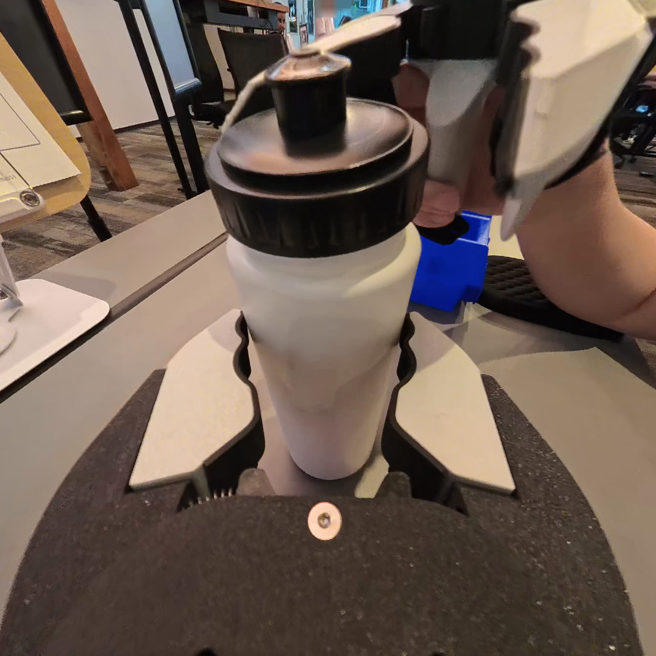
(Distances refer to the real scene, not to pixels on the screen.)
Question: How far is point <644, 361> away from point <542, 417>? Reply in plain English.
Answer: Roughly 16.7 cm.

Question: Is it point <644, 361> or point <542, 417> that's closer to the camera? Reply in plain English.
Answer: Point <542, 417> is closest.

Question: Estimate how far point <247, 0> lies from point <147, 423> in the physical scene. Reply in plain English.
Answer: Estimated: 286.5 cm.

